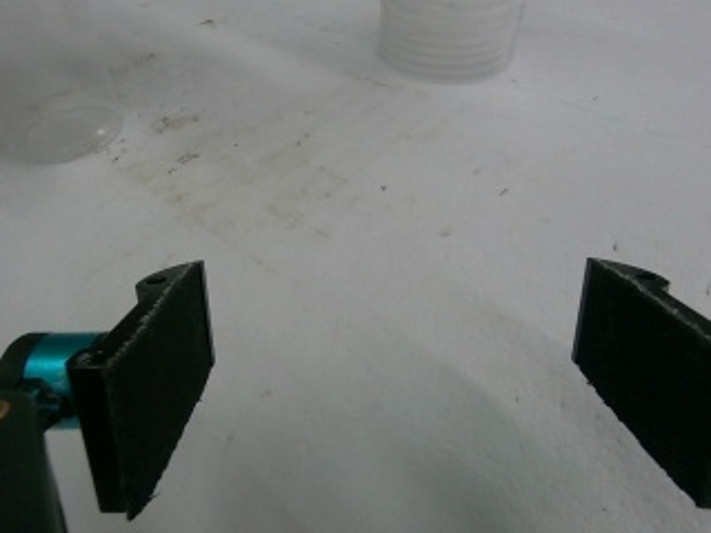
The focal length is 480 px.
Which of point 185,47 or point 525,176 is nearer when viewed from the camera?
point 525,176

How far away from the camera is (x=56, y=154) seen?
0.195 m

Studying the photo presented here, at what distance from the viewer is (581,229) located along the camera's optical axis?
0.167 m

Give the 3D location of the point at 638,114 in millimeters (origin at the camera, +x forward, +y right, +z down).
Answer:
(215, 125, -67)

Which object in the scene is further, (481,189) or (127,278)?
(481,189)

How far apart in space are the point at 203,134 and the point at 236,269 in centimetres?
8.4

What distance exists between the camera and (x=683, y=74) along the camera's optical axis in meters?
0.239

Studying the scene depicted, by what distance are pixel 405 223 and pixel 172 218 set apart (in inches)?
3.30

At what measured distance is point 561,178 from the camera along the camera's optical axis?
0.185 m

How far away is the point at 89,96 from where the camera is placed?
19.5 centimetres

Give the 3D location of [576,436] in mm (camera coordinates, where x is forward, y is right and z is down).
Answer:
(119, 54, 41)

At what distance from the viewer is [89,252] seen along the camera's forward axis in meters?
0.162

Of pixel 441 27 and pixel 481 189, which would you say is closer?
pixel 481 189

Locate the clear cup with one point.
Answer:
(54,89)

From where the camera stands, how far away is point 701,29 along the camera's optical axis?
0.895 feet

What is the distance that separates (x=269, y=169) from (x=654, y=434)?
154 mm

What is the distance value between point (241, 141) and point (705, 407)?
0.184 metres

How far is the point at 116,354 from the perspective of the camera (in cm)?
6.4
